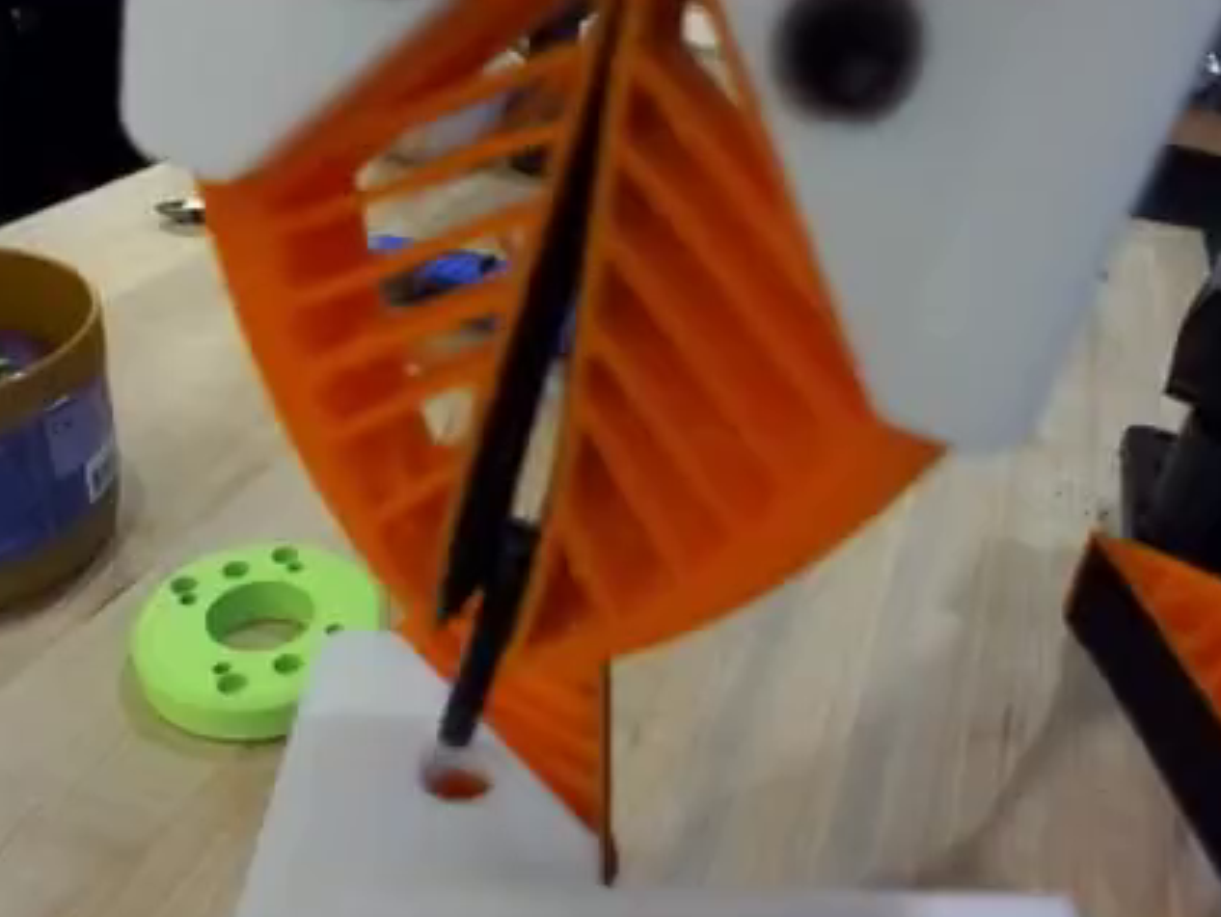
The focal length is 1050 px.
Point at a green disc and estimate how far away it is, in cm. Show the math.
Location: (241, 617)
Opposite edges: (169, 719), (319, 551)
Apparent size = √((319 - 169)² + (719 - 551)²) = 225 px
Actual size ≈ 8.5 cm
Depth = focal length × actual size / apparent size = 1050 × 8.5 / 225 = 39.7 cm
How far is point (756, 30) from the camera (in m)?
0.094
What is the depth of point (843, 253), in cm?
10.1
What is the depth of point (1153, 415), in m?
0.600
